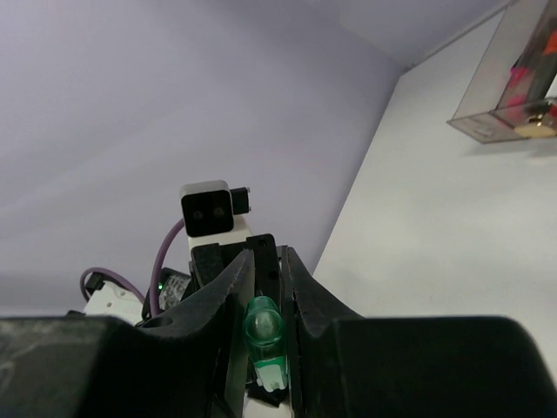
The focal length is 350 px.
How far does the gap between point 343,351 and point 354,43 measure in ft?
3.194

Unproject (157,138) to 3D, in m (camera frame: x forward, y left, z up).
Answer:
(0.790, 0.283, 0.168)

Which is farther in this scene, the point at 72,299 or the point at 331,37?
the point at 331,37

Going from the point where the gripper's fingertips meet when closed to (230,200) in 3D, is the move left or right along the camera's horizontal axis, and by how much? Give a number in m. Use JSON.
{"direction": "left", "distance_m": 0.037}

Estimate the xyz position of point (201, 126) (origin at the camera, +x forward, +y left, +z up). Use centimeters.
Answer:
(81.1, 18.6, 20.0)

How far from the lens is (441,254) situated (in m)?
0.462

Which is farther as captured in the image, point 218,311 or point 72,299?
point 72,299

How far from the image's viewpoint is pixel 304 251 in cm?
87.9

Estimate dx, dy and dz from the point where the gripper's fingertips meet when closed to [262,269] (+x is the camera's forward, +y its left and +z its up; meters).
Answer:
(0.101, 0.008, -0.023)

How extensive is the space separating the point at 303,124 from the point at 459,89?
36.6 cm

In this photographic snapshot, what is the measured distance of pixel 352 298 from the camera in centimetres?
62.4

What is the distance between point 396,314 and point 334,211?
425 mm

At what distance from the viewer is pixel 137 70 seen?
77.3 cm

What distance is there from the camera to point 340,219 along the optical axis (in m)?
0.844

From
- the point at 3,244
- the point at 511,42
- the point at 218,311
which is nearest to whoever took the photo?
the point at 218,311

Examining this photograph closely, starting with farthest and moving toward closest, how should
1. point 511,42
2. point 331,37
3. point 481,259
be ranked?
point 331,37 > point 511,42 > point 481,259

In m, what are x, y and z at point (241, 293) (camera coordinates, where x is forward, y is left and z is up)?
(0.100, 0.011, -0.024)

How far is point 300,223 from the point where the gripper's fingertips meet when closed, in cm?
72.7

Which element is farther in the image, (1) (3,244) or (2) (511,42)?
(1) (3,244)

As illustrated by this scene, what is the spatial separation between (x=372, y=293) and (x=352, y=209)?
0.276 m

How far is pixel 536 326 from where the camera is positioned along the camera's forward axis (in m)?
0.307

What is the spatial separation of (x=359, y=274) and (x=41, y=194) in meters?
0.696

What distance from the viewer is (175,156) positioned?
2.629 feet

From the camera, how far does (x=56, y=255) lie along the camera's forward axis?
29.83 inches

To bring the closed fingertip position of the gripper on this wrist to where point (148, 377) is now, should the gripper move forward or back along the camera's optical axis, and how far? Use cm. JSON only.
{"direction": "back", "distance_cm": 10.9}

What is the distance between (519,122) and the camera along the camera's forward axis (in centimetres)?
38.2

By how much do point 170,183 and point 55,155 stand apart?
9.80 inches
